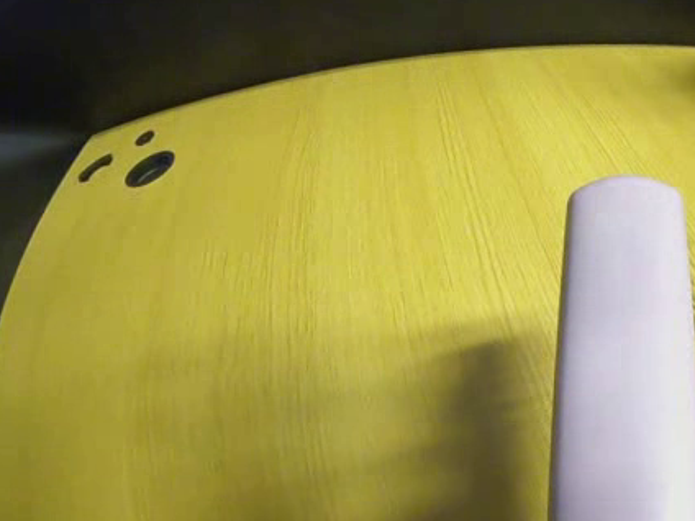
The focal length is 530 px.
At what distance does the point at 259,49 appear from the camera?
0.51 meters

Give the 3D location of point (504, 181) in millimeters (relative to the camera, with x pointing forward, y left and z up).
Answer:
(361, -109, 65)

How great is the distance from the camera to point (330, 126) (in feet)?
1.53

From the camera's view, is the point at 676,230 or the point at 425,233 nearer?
the point at 676,230

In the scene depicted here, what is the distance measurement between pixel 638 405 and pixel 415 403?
16.2 centimetres

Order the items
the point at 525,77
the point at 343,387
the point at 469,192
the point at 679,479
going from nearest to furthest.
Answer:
the point at 679,479, the point at 343,387, the point at 469,192, the point at 525,77

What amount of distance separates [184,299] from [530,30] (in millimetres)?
431

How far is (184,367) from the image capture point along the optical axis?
0.31 m

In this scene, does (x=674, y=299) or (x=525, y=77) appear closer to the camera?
(x=674, y=299)

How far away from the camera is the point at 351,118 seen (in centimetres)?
46.8

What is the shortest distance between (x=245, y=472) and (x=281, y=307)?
113 mm

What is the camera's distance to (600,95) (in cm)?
42.8

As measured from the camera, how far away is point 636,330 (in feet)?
0.37

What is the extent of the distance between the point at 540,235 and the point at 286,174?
0.21 m

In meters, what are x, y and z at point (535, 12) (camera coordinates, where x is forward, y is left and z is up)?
(0.461, -0.155, 0.291)

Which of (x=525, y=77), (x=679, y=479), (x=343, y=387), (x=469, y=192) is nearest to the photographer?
(x=679, y=479)

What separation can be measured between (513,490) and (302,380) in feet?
0.42

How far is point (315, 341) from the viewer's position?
0.979 ft

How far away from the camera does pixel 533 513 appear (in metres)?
0.20

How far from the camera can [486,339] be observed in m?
0.27

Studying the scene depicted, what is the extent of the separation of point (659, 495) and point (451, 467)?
147 mm

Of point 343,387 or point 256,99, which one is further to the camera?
point 256,99

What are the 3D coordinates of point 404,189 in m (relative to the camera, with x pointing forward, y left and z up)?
(0.377, -0.039, 0.057)
